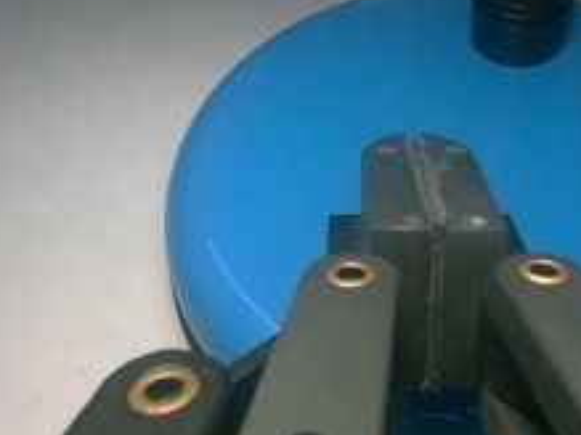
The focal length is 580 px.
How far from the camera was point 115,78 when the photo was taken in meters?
0.193

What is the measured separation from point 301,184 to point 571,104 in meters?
0.065

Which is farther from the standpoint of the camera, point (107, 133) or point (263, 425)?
point (107, 133)

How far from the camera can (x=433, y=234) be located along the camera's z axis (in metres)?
0.076

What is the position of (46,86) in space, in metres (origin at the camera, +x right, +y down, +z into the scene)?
(-0.078, -0.043, 0.196)

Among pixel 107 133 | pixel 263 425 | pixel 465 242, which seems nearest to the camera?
pixel 263 425

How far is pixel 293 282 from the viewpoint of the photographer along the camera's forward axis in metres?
0.111

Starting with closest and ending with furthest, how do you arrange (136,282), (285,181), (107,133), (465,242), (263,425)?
(263,425)
(465,242)
(285,181)
(136,282)
(107,133)

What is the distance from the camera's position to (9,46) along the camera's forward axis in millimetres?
212

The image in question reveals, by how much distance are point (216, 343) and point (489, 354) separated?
2.17 inches

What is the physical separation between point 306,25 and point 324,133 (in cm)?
4.1

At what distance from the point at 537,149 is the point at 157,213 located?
0.318 ft

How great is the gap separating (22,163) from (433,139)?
0.127 meters

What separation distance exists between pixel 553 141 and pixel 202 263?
0.259 feet

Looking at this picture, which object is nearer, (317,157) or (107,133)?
(317,157)

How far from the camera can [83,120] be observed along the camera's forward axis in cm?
18.3

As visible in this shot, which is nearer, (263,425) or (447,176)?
(263,425)

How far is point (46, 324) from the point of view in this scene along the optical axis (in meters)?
0.143

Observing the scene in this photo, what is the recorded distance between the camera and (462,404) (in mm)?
87

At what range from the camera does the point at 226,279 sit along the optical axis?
0.114m

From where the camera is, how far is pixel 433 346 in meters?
0.078

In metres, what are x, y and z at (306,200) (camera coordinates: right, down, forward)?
(0.004, -0.004, 0.121)

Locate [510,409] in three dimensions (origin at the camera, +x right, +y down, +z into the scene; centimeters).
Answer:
(2.8, 2.4, 7.1)
